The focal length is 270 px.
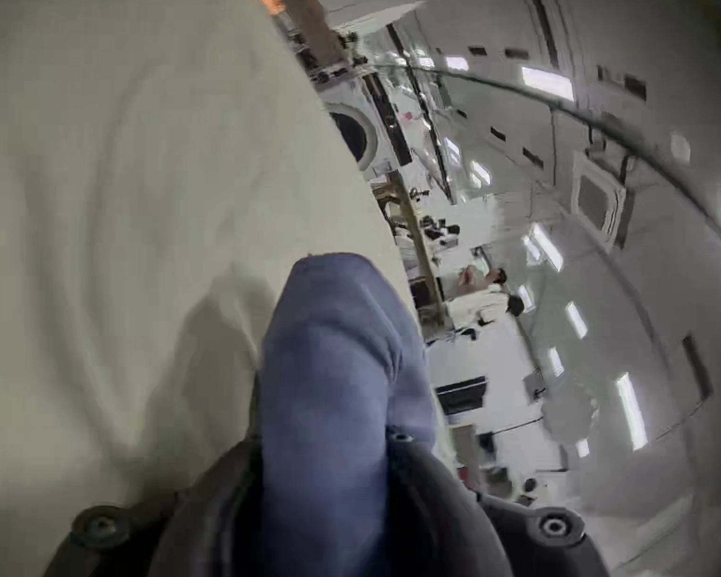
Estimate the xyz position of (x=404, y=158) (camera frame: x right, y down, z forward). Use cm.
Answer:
(26.6, -75.2, 143.8)

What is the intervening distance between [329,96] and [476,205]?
6.511 m

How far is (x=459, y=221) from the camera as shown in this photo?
6.705m

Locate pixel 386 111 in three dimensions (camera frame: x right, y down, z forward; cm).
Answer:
(16.0, -92.8, 121.8)

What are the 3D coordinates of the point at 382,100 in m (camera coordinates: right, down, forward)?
(0.144, -0.968, 1.176)

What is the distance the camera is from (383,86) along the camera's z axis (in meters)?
1.125

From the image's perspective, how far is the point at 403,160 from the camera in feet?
4.741

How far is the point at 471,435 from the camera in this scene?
3102 mm

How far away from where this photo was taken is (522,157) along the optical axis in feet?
22.765

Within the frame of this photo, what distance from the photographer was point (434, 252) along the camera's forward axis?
4.984m

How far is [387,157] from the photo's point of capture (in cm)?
142.0

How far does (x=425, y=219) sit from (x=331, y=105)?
15.638 feet

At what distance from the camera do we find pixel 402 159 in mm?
1445

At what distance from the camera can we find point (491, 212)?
6.471m
